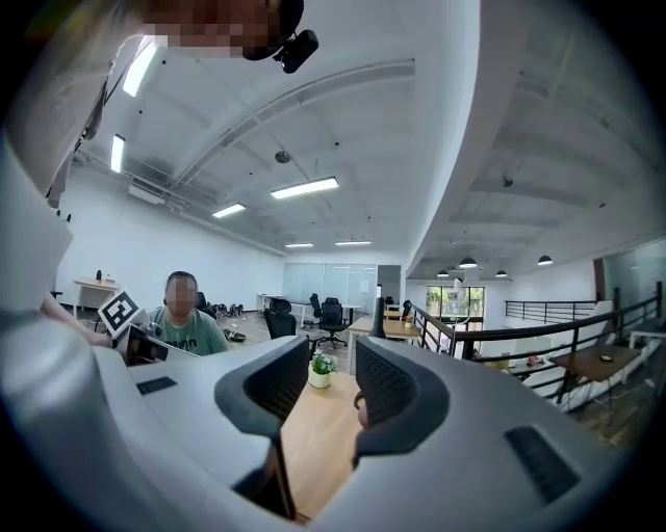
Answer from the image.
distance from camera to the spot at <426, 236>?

207 cm

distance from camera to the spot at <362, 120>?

174 cm

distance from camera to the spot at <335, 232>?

615 cm

